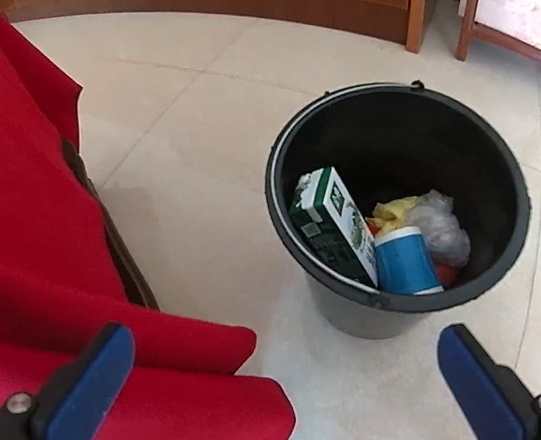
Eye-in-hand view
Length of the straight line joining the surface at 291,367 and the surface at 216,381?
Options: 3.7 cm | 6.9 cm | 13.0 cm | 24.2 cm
24.2 cm
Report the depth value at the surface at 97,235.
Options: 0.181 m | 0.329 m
0.329 m
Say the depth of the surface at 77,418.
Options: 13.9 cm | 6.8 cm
6.8 cm
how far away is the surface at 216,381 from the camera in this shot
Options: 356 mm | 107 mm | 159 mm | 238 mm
238 mm
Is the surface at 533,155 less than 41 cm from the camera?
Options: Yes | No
No
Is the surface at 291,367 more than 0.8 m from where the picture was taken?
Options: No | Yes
No
